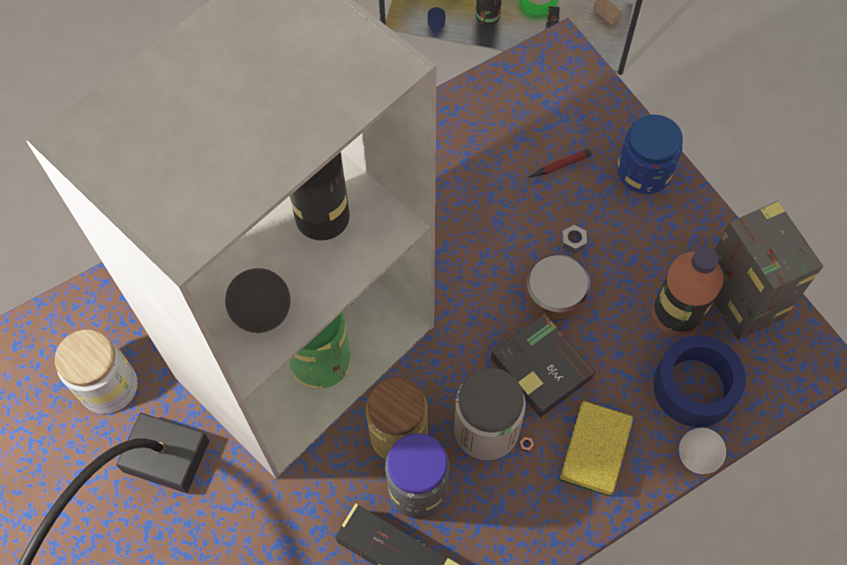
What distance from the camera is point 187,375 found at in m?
1.270

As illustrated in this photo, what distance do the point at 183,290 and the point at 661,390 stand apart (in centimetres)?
73.0

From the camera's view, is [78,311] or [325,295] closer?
[325,295]

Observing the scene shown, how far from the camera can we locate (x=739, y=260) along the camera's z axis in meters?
1.334

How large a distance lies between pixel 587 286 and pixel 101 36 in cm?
175.0

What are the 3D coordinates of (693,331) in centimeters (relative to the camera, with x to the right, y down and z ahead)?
(35.9, 6.5, 143.4)

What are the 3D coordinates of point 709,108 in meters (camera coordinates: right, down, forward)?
(0.692, -0.421, 2.603)

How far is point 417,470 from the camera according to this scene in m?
1.228

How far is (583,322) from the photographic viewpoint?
144.4 centimetres

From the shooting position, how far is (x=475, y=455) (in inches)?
53.06

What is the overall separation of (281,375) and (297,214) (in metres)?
0.338

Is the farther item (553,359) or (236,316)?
(553,359)

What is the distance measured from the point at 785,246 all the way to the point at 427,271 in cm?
43.5

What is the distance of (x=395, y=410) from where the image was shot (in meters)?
1.264

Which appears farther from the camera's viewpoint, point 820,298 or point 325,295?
point 820,298

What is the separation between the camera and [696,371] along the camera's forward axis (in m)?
1.414

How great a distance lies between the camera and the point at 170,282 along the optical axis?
842 millimetres
